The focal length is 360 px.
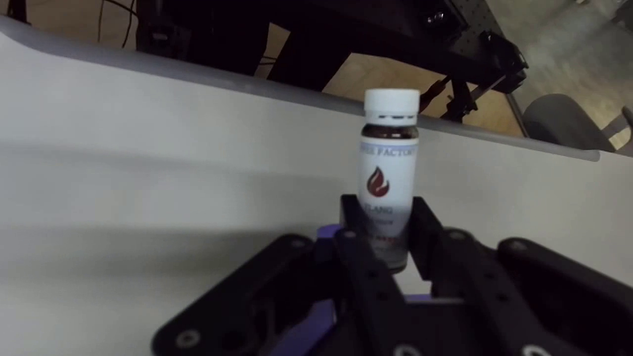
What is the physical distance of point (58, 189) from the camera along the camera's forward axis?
0.253 m

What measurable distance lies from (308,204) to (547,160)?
0.489 m

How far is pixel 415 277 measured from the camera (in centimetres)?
36.8

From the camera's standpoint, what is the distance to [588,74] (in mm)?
3319

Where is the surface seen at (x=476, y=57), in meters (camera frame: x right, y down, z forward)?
(0.234, -0.182, 0.538)

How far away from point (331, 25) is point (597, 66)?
424.3 cm

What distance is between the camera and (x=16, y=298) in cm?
21.7

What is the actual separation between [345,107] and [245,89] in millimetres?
124

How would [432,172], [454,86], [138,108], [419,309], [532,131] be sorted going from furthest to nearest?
1. [532,131]
2. [454,86]
3. [432,172]
4. [138,108]
5. [419,309]

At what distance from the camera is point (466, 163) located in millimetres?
504

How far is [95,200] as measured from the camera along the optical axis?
261 millimetres

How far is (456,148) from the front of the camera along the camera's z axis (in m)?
0.508

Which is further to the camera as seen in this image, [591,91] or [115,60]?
[591,91]

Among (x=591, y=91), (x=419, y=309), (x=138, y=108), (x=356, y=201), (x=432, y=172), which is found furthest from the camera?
(x=591, y=91)

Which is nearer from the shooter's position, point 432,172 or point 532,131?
point 432,172

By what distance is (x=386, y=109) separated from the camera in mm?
143

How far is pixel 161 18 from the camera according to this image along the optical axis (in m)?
0.353

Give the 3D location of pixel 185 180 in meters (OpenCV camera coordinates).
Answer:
(-0.110, 0.001, 0.300)

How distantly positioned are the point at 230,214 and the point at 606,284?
256 millimetres

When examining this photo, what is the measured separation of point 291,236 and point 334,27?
379 millimetres

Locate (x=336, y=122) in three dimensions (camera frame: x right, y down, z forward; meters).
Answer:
(0.020, -0.065, 0.415)

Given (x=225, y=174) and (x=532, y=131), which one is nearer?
(x=225, y=174)

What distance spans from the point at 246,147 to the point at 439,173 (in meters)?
0.256
